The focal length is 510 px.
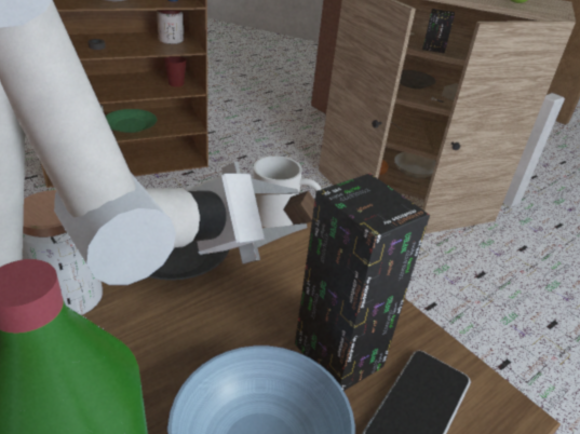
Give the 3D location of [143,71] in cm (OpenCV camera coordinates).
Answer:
(-57.4, -56.8, 201.1)

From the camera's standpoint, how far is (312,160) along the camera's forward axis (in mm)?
2199

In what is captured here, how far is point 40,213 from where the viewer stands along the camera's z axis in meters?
0.54

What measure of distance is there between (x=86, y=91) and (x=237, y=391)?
1.075 ft

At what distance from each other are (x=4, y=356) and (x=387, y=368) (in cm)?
44.6

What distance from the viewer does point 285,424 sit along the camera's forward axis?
516 mm

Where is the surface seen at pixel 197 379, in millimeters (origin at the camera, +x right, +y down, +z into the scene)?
(-91, 159, 504)

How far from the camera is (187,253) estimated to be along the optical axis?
0.71 metres

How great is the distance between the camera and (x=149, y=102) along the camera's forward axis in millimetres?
2092

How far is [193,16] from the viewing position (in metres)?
1.88

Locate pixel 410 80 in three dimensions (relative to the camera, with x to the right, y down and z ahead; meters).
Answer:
(0.472, -0.533, 2.000)

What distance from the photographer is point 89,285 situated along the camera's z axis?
59.5 cm

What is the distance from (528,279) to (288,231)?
135.0cm

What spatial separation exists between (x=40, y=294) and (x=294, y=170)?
0.59 m

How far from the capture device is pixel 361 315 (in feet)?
1.60

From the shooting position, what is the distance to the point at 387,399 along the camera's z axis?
0.55 meters

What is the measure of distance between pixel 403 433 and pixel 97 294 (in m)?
0.38
